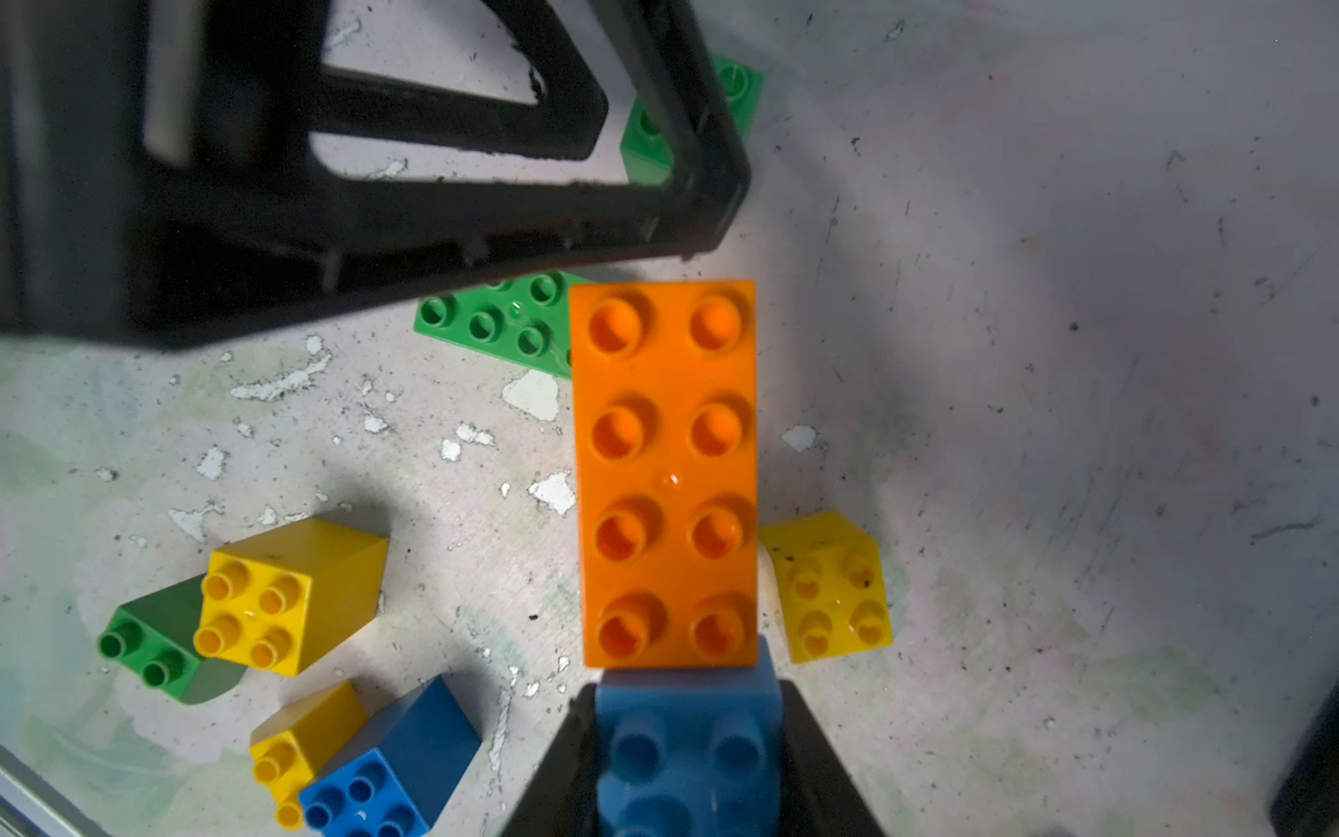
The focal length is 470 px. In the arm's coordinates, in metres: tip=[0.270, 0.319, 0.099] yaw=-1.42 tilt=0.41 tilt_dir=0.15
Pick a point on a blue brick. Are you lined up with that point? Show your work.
Blue brick: at (690, 725)
Going straight down, the gripper lands at: (679, 702)
Offset right in the image ~ 0.002 m
Offset up in the image ~ 0.007 m, after correcting for the viewing angle (in raw pixels, the point is below the landing spot)
Image right, in the arm's axes = (cos(yaw), sin(yaw)) = (cos(-1.42), sin(-1.42)) = (0.150, -0.989)
Image up, in the arm's axes = (-sin(yaw), cos(yaw)) = (0.989, 0.150)
Move = offset right * image right + offset up * image up = 0.002 * (0.150, -0.989) + 0.007 * (0.989, 0.150) = (0.007, -0.001) m
New position = tip + move = (0.270, 0.319) + (0.007, -0.001) = (0.277, 0.318) m
Length of the move = sqrt(0.007**2 + (-0.001)**2) = 0.007 m
Lined up (within 0.02 m)? 0.007 < 0.02, so yes
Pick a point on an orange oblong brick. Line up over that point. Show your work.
Orange oblong brick: at (662, 341)
Going straight down, the gripper lands at: (679, 702)
Offset right in the image ~ -0.003 m
Offset up in the image ~ 0.065 m
Image right, in the arm's axes = (cos(yaw), sin(yaw)) = (cos(-1.42), sin(-1.42)) = (0.150, -0.989)
Image up, in the arm's axes = (-sin(yaw), cos(yaw)) = (0.989, 0.150)
Move = offset right * image right + offset up * image up = -0.003 * (0.150, -0.989) + 0.065 * (0.989, 0.150) = (0.064, 0.013) m
New position = tip + move = (0.270, 0.319) + (0.064, 0.013) = (0.334, 0.332) m
Length of the move = sqrt(0.064**2 + 0.013**2) = 0.065 m
Lined up before the move (within 0.02 m)? 0.065 >= 0.02, so no
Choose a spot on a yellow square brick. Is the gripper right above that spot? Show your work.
Yellow square brick: at (820, 550)
Going straight down, the gripper lands at: (679, 702)
Offset right in the image ~ 0.043 m
Offset up in the image ~ 0.015 m
Image right, in the arm's axes = (cos(yaw), sin(yaw)) = (cos(-1.42), sin(-1.42)) = (0.150, -0.989)
Image up, in the arm's axes = (-sin(yaw), cos(yaw)) = (0.989, 0.150)
Move = offset right * image right + offset up * image up = 0.043 * (0.150, -0.989) + 0.015 * (0.989, 0.150) = (0.021, -0.040) m
New position = tip + move = (0.270, 0.319) + (0.021, -0.040) = (0.291, 0.279) m
Length of the move = sqrt(0.021**2 + (-0.040)**2) = 0.045 m
Lined up (within 0.02 m)? 0.045 >= 0.02, so no
